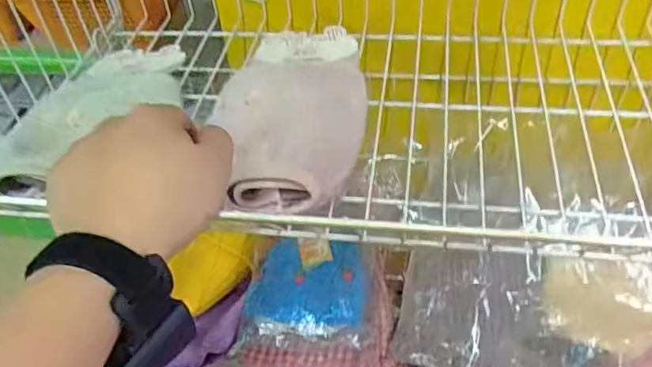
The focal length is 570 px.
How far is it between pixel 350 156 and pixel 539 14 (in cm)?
32.4

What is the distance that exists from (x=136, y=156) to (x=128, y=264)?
6.9 cm

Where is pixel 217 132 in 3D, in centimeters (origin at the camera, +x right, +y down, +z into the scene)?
(-6.6, -3.1, 34.8)

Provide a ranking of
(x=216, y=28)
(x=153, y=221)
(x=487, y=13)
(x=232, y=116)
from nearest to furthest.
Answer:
(x=153, y=221), (x=232, y=116), (x=487, y=13), (x=216, y=28)

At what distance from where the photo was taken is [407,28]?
2.210 feet

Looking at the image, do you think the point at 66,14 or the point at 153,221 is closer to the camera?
the point at 153,221

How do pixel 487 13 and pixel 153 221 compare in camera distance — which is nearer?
pixel 153 221

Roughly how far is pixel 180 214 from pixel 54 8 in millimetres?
991

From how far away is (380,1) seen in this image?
2.216 ft

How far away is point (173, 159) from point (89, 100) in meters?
0.30

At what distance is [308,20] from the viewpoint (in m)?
0.71

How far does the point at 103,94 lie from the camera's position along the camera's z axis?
0.56 meters

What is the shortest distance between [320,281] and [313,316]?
0.183ft

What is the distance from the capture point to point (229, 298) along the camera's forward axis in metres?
0.74

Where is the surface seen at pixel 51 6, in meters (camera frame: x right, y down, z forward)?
(-0.532, -0.342, 1.108)

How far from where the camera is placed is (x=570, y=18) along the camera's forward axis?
0.65 metres

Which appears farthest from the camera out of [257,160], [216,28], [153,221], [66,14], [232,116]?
[66,14]

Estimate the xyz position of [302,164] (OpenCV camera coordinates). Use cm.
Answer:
(-1.9, -1.5, 45.5)

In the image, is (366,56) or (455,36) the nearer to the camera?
(455,36)

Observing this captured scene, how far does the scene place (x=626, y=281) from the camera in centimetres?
68.1

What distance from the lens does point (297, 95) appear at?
49.4 centimetres

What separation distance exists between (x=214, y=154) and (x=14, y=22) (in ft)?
3.22

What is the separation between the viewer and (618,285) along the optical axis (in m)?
0.68
